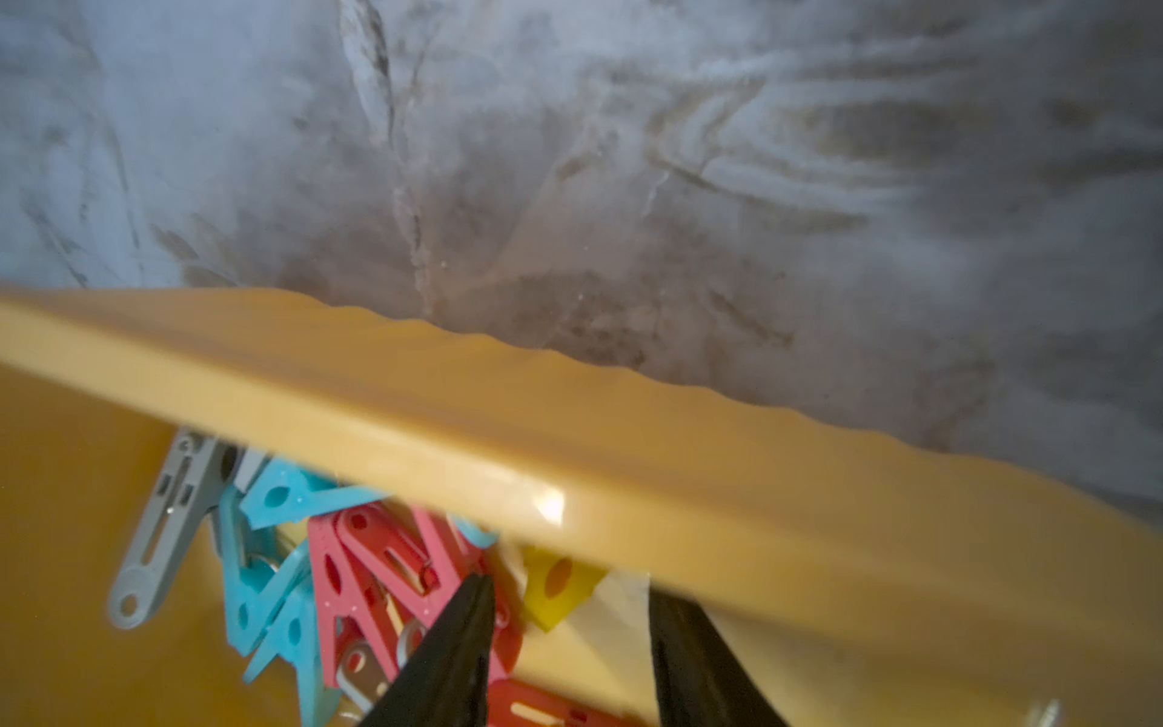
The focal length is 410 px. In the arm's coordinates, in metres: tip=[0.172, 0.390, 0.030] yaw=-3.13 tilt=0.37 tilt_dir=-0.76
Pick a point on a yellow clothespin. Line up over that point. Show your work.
Yellow clothespin: at (557, 586)
Spot straight below the gripper: (576, 594)
Error right in the image ≈ -0.003 m
Error up in the image ≈ 0.004 m
Image right, in the arm's axes = (cos(yaw), sin(yaw)) = (cos(-3.13), sin(-3.13)) = (-1.000, -0.012)
Image up, in the arm's axes = (-sin(yaw), cos(yaw)) = (0.012, -1.000)
Move = error right × image right + error up × image up = -0.003 × (-1.000, -0.012) + 0.004 × (0.012, -1.000) = (0.003, -0.004) m
Target = tip + move = (0.172, 0.390) + (0.003, -0.004) = (0.175, 0.386) m
Length of the move = √(0.003² + (-0.004)²) = 0.005 m
Lined up before the move (within 0.02 m)? 0.005 < 0.02, so yes
